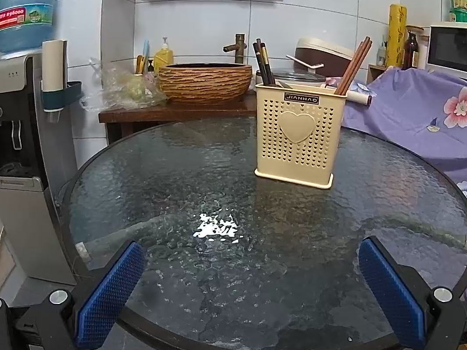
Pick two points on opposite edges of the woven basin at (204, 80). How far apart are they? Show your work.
Real span: about 15.4 cm
Edge pixels: (204, 63), (204, 105)
Span in pixels = 105 - 63 = 42 px
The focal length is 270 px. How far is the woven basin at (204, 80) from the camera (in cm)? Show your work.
Depth = focal length * real span / span in pixels = 270 * 15.4 / 42 = 99.0 cm
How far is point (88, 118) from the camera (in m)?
0.929
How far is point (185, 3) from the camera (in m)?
1.150
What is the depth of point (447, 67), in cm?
88.1
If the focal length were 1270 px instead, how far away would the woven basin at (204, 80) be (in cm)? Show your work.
Depth = focal length * real span / span in pixels = 1270 * 15.4 / 42 = 465.7 cm
